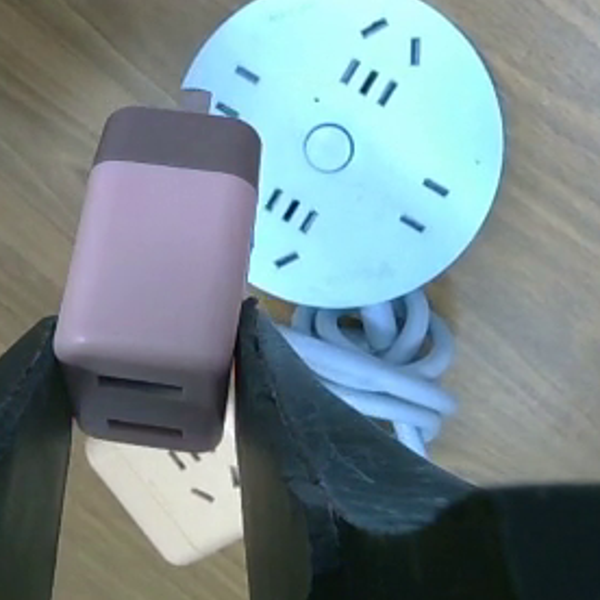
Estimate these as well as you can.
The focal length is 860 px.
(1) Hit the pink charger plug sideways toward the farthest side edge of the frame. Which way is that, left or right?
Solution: right
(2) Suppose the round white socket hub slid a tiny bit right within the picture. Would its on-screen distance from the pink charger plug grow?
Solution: yes
